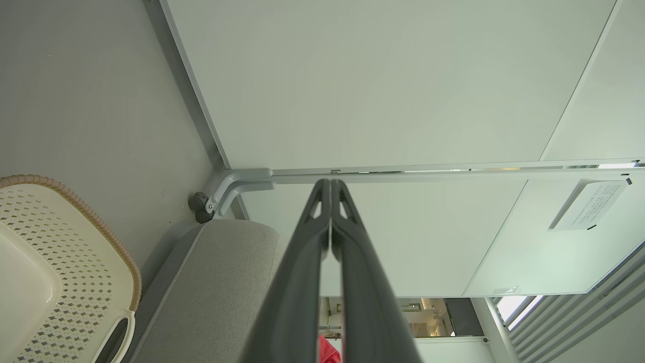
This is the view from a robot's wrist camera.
Where along the depth axis is the point at column 190, row 103, counting from the camera, in cm? Just the number.
82.4

Work out how far the point at column 529, row 208 is from the camera's viewpoint. I need it in cm. Just the number.
100.4

What is the distance between the camera and the basket at column 56, row 262, in cm? Just the number.
39.7

